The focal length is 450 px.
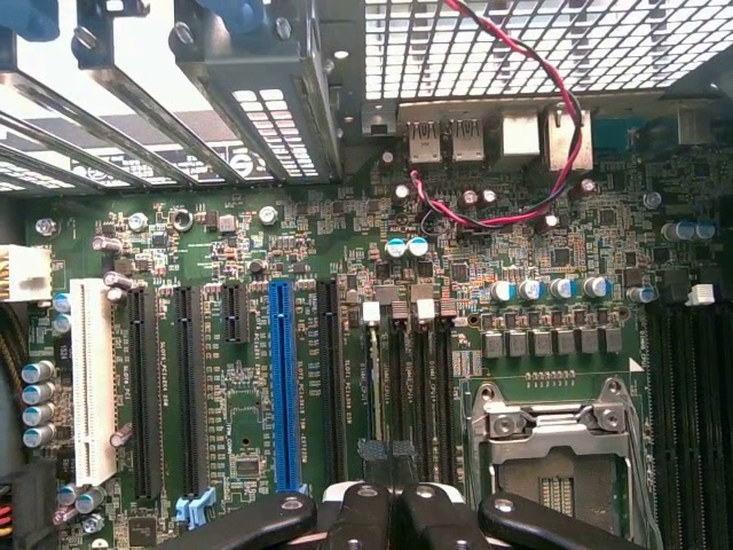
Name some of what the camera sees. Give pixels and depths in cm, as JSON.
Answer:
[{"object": "motherboard", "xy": [242, 414], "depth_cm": 20.0}]

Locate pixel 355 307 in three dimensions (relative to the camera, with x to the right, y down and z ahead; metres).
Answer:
(-0.004, 0.012, 0.201)

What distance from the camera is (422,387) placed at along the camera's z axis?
0.651ft

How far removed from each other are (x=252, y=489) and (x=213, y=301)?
0.280 ft

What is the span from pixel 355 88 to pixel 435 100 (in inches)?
1.29

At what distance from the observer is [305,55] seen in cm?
9.4

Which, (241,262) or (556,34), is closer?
(556,34)

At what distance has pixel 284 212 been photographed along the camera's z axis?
0.203 m

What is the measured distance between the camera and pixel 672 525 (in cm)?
19.6

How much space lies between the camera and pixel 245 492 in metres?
0.199

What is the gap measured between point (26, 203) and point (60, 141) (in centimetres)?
8.5

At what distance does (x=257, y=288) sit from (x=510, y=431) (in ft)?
0.417

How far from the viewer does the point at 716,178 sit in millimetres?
202

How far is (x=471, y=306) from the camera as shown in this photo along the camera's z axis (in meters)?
0.201

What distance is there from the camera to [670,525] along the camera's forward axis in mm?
196

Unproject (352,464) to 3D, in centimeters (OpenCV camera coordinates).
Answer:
(-0.6, 8.1, 19.9)

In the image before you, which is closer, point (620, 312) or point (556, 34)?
point (556, 34)

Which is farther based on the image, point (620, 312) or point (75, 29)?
point (620, 312)
